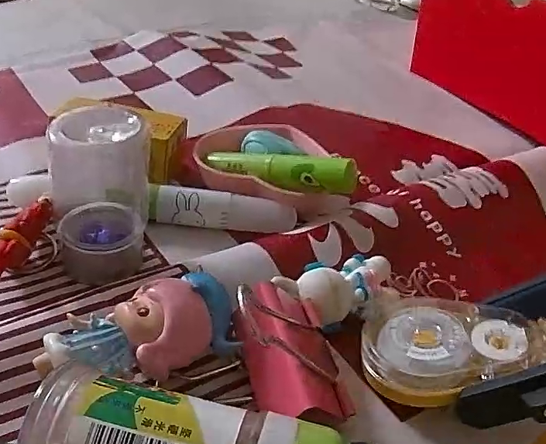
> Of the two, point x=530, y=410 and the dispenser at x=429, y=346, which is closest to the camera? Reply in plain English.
Point x=530, y=410 is nearer.
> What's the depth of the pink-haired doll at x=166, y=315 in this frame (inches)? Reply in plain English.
It's about 8 inches away.
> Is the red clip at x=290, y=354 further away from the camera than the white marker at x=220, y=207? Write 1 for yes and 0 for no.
0
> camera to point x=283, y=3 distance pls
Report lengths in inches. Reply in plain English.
About 26 inches from the camera.
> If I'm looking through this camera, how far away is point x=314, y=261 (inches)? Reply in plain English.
Around 10 inches.
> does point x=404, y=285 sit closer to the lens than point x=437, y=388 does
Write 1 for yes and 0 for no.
0
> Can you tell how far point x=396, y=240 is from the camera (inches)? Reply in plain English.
11 inches, roughly.
